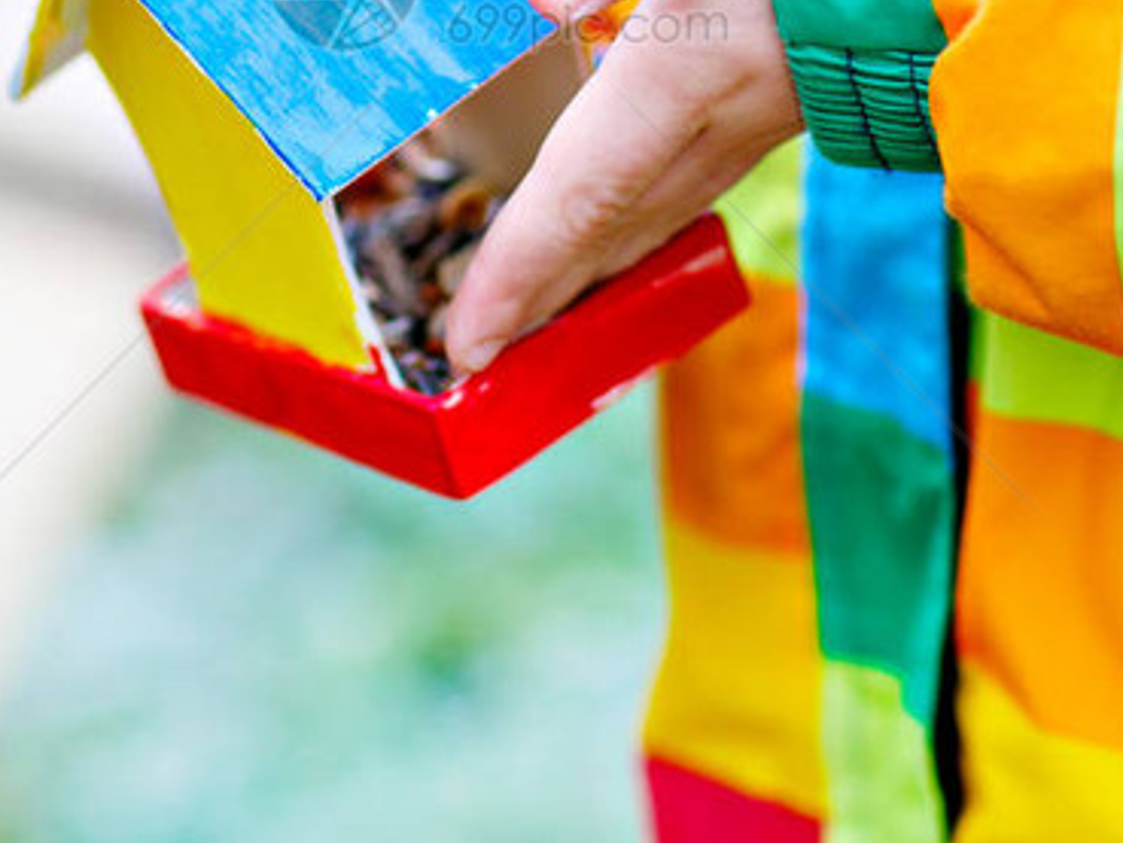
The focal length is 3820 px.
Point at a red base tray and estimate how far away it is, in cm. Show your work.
Pixel: (476, 403)
Opposite edges: (178, 391), (744, 305)
Span in the image = √((744 - 178)² + (391 - 305)²) = 572 px
Physical span ≈ 10.1 cm
Depth = focal length · physical span / span in the image = 3820 · 10.1 / 572 = 67.5 cm
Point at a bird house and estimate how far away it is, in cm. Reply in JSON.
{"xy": [360, 101], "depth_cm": 64.1}
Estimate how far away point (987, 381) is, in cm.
66.7
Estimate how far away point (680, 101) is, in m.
0.627
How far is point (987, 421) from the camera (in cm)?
66.5
